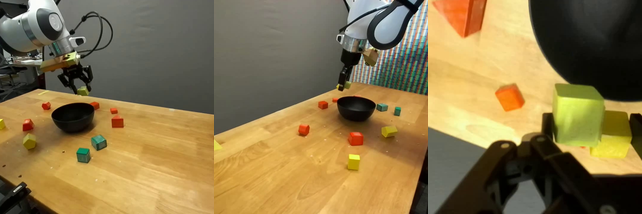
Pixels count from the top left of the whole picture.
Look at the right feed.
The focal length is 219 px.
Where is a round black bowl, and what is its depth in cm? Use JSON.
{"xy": [631, 50], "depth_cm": 24.4}
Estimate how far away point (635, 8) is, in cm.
22.3
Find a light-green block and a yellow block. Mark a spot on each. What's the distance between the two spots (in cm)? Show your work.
Light-green block: pixel (576, 121), depth ≈ 14.0 cm
Yellow block: pixel (612, 145), depth ≈ 15.4 cm
Offset across the image ≈ 3.2 cm
Depth offset = 15.4 − 14.0 = 1.4 cm
Total distance = √(offset across the image² + depth offset²) = √(3.2² + 1.4²) = 3.5 cm
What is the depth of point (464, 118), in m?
0.363
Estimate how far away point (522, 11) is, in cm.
25.0
